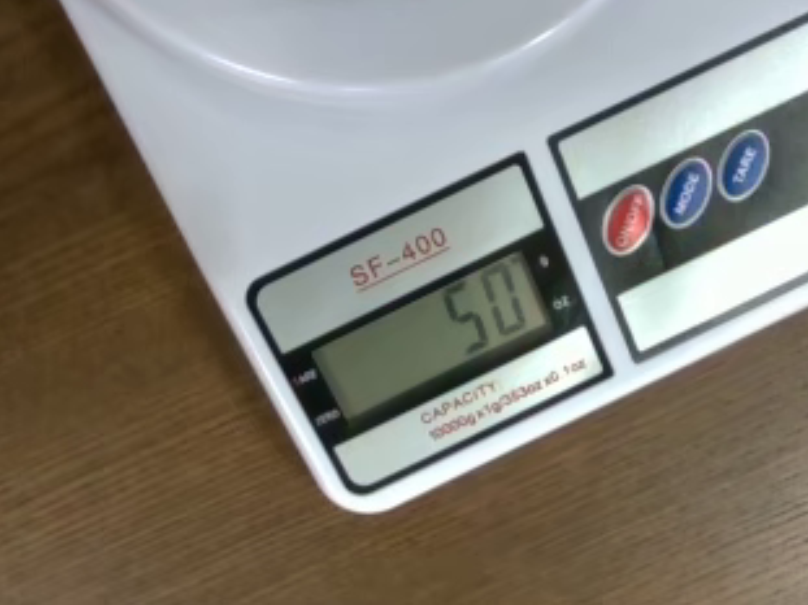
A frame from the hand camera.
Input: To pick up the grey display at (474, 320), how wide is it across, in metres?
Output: 0.017 m, roughly.
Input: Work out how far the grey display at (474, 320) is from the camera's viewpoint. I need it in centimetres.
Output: About 19.0 cm.
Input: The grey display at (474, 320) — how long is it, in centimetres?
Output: Roughly 5.1 cm.
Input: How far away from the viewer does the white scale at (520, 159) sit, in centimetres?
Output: 18.1 cm or so.
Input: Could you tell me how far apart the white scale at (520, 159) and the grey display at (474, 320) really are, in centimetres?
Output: It's about 3.6 cm.
